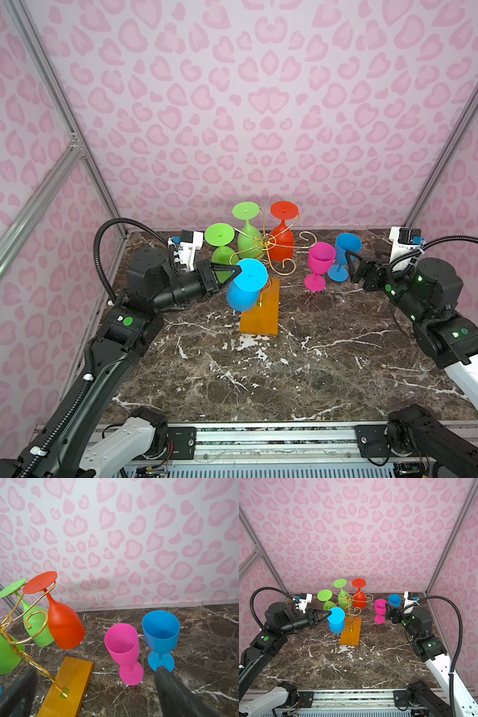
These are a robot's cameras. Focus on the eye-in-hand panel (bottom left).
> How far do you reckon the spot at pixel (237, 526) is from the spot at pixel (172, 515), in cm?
roughly 17.8 cm
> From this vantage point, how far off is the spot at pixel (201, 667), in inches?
roughly 16.6 in
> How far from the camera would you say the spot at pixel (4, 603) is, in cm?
roughly 72.9 cm
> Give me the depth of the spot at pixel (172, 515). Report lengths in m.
roughly 0.444 m
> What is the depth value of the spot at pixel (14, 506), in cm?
roughly 44.6 cm
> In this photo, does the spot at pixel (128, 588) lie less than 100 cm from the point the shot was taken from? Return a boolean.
true
